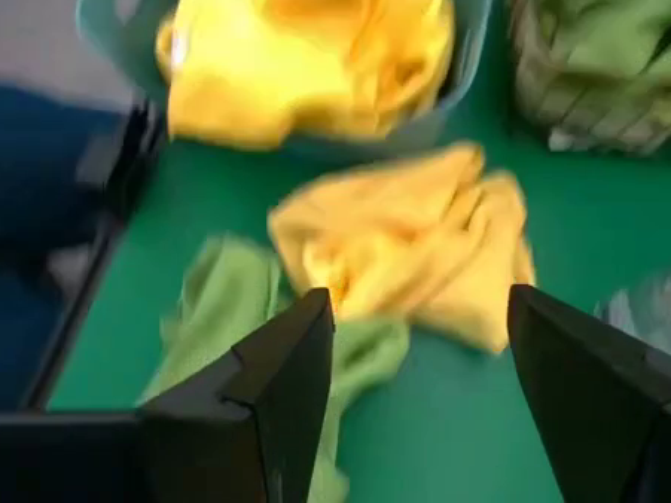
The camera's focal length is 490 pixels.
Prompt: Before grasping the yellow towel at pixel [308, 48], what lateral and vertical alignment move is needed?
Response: You'd go 0.051 meters to the left and 0.058 meters up.

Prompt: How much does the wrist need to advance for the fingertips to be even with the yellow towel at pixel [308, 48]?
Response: Something like 0.235 meters.

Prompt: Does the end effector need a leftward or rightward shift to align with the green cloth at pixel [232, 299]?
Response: Pretty sure it's left.

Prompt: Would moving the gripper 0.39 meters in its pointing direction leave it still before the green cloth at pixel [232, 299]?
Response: No.

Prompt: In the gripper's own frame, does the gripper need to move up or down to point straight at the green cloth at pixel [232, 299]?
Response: For pointing at the green cloth at pixel [232, 299], the required vertical shift in gripper coordinates is down.

